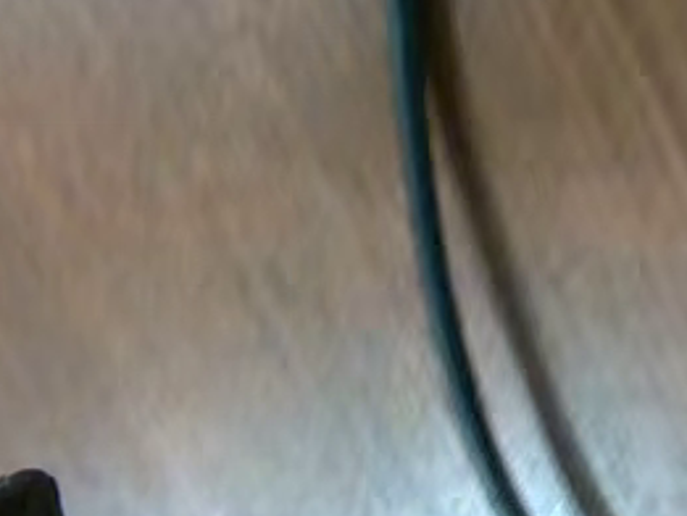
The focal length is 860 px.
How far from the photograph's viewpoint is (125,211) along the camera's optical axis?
0.142m

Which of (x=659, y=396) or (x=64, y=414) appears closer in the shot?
(x=659, y=396)

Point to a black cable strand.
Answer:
(427, 240)

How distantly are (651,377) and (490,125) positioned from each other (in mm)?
36

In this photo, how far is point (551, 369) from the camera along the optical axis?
0.355ft

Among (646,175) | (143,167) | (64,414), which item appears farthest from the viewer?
(64,414)

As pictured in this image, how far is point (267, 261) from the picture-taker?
129 mm

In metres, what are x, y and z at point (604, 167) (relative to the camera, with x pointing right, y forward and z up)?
(0.030, 0.096, 0.011)

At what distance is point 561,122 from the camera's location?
9.7 cm

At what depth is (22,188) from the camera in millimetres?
154

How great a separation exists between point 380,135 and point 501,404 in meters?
0.039

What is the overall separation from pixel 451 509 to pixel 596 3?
7.4 centimetres

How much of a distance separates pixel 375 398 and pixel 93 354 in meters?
0.058

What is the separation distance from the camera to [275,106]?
0.391 ft

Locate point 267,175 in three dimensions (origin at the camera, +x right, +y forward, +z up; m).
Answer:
(-0.010, 0.124, 0.012)

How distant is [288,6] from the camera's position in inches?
4.44

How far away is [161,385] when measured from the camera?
5.93 inches

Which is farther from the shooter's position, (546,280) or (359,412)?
(359,412)
